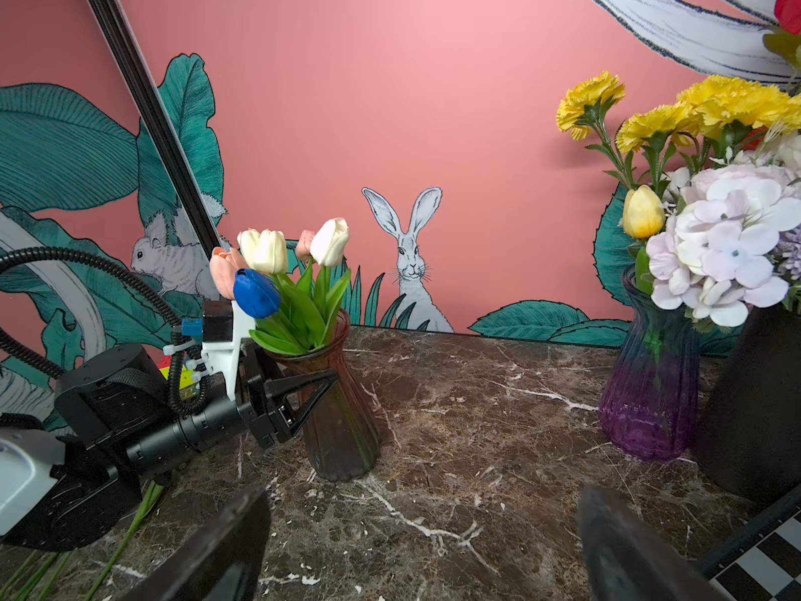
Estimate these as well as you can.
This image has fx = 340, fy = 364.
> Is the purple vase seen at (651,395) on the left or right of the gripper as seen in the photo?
Right.
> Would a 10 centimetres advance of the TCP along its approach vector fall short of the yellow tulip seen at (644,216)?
Yes.
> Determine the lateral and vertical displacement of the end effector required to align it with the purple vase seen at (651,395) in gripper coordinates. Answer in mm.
270 millimetres to the right / 175 millimetres down.
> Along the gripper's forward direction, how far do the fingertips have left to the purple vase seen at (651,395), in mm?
About 253 millimetres.
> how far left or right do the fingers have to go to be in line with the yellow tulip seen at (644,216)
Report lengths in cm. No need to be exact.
20 centimetres to the right.
